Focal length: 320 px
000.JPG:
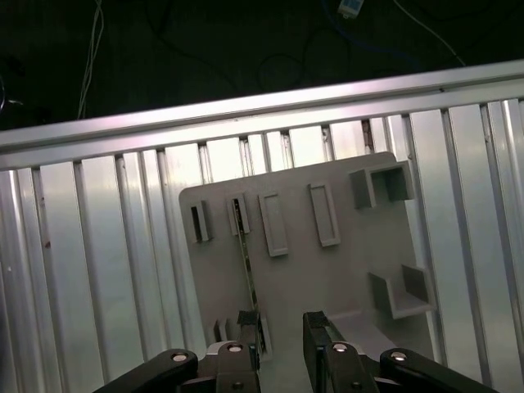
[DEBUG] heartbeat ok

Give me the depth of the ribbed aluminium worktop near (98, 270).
Looks like 30.4 centimeters.
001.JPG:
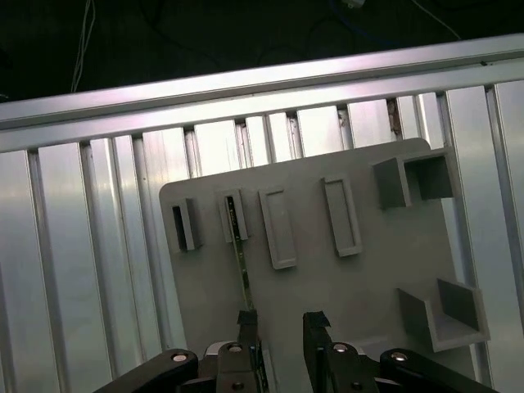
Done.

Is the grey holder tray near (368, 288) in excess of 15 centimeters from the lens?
Yes.
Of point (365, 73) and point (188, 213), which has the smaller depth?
Point (188, 213) is the nearer one.
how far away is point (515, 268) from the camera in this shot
I'd estimate 25.2 centimeters.
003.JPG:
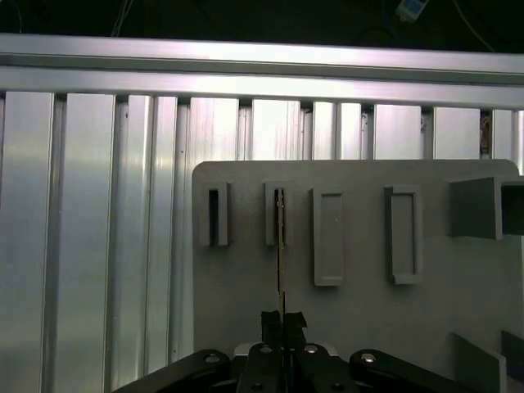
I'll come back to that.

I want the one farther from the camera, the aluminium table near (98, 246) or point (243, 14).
I'd go with point (243, 14).
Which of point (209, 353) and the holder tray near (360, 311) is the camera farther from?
The holder tray near (360, 311).
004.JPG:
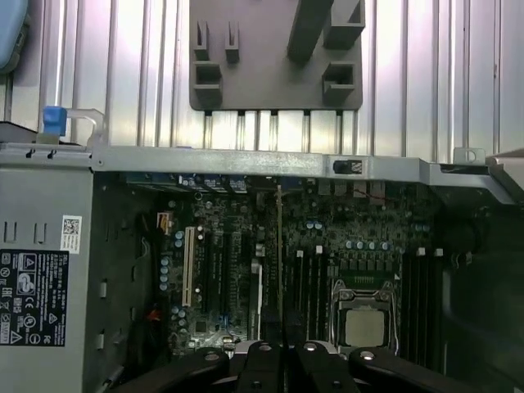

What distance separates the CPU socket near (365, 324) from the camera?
It's 35.9 centimeters away.
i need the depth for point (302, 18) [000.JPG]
I'd say 113.6 centimeters.
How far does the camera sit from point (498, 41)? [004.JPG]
40.2 centimeters, roughly.
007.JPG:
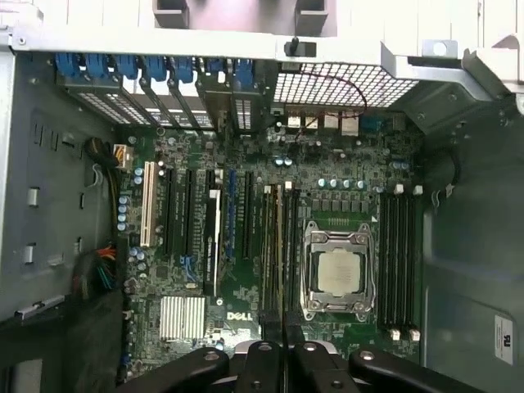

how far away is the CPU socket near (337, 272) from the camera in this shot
33.3 centimeters, roughly.
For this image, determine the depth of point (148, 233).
The depth is 32.2 centimeters.
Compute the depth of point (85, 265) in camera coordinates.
About 26.9 centimeters.
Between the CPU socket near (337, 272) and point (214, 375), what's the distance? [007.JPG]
24.9 centimeters or so.
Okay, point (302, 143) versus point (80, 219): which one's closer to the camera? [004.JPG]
The nearer one is point (80, 219).
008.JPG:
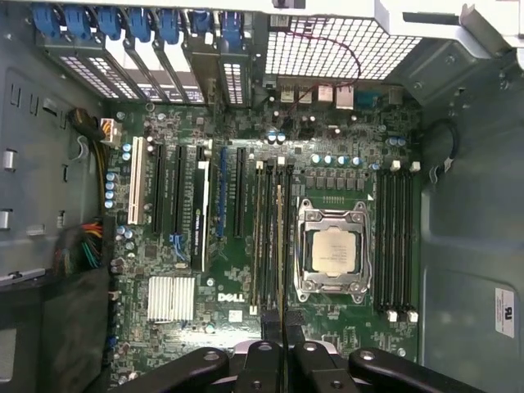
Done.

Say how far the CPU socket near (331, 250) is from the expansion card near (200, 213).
They're about 14.0 centimeters apart.
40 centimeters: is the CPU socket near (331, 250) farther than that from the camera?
No.
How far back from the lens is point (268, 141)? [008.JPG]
Approximately 33.3 centimeters.
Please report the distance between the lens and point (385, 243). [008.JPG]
Around 32.9 centimeters.
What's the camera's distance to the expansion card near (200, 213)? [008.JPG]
Somewhere near 25.8 centimeters.
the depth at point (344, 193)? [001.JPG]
Roughly 23.2 centimeters.
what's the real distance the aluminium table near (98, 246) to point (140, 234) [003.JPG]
Estimated: 2.8 centimeters.
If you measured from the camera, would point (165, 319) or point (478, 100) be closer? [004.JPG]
Point (165, 319) sits closer.
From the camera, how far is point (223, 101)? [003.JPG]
It's about 21.0 centimeters away.
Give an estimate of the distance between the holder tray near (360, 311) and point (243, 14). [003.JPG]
Roughly 108.7 centimeters.
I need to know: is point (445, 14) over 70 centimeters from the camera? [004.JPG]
No.
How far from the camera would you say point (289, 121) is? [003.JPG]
It's about 21.1 centimeters away.
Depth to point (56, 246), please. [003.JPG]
Its depth is about 20.7 centimeters.
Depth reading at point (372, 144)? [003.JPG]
It's about 21.2 centimeters away.
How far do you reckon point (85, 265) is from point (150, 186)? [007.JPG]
It's about 9.5 centimeters.
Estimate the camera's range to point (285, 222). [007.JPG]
It's 34.0 centimeters away.
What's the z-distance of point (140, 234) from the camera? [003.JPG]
20.8 centimeters or so.
